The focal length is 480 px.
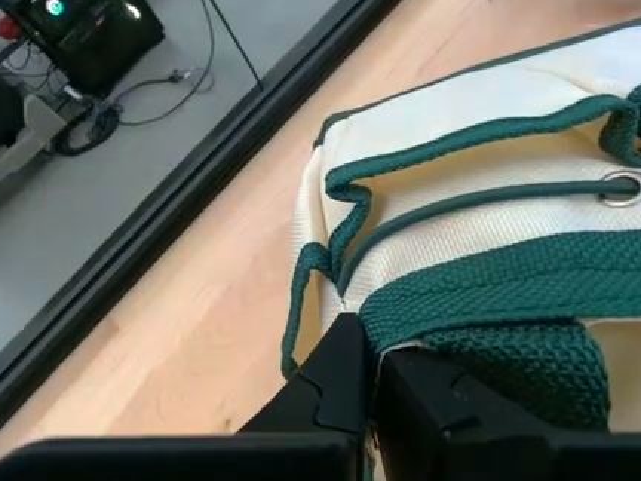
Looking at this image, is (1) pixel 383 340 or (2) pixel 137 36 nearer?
(1) pixel 383 340

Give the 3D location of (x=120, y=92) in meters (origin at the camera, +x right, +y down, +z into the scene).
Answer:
(-0.884, -0.653, 2.110)

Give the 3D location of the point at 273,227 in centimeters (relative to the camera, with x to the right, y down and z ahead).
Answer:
(-3.0, -0.8, 30.5)

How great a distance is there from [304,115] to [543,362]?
29.5 centimetres

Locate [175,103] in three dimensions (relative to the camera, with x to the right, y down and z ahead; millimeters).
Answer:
(-582, -551, 1924)

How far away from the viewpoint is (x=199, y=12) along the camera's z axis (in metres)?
2.236

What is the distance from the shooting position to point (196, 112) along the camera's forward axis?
6.059 feet

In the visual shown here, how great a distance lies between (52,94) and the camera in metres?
2.119

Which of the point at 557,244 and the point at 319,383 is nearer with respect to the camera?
the point at 319,383

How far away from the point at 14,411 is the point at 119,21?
221.8 centimetres

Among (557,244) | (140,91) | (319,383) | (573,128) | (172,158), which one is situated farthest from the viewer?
(140,91)

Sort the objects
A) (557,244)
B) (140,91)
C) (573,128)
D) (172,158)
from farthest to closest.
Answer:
(140,91), (172,158), (573,128), (557,244)

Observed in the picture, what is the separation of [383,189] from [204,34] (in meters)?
2.260

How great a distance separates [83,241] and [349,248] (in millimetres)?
1774

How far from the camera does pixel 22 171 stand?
205.9 centimetres

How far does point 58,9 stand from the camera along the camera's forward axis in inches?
75.73

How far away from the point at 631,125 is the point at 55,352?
0.322 metres

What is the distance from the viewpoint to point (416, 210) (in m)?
0.112

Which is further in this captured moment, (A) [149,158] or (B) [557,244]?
(A) [149,158]

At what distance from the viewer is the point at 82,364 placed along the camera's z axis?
30.0 cm

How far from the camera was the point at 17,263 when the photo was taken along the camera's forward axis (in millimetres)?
1744

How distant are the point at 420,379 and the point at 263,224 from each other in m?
0.244

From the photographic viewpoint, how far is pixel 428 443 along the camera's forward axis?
6.2 cm
